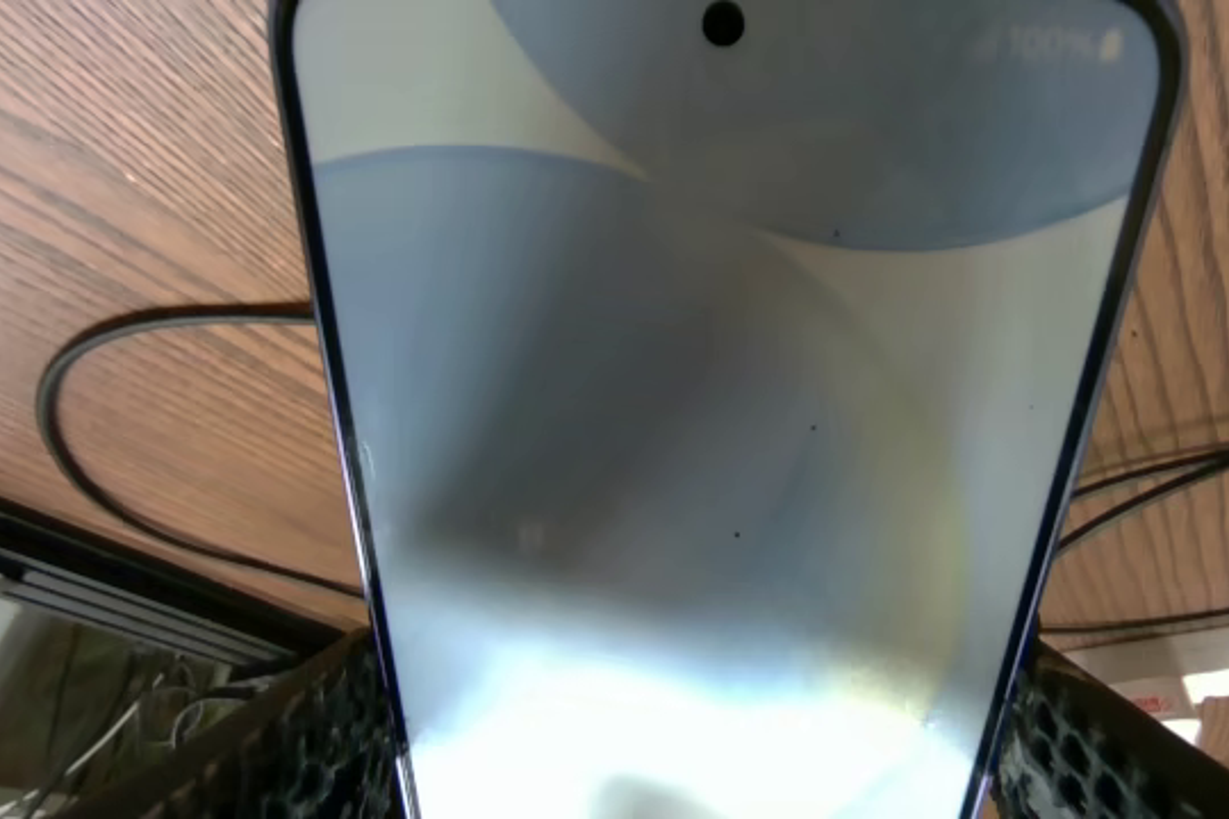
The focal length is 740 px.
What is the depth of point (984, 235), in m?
0.062
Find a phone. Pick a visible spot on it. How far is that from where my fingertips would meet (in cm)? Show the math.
Where the fingertips would meet: pixel (700, 672), depth ~ 9.5 cm
Phone: pixel (722, 235), depth ~ 6.3 cm
Ahead = object depth - fingertip depth = 6.3 - 9.5 = -3.2 cm
Right of the fingertips ~ 0.2 cm
Down from the fingertips ~ -4.9 cm
Distance = sqrt(ahead**2 + right**2 + down**2) = sqrt((-3.2)**2 + 0.2**2 + (-4.9)**2) = 5.9 cm
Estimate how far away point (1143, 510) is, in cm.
31.1
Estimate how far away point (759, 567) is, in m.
0.076
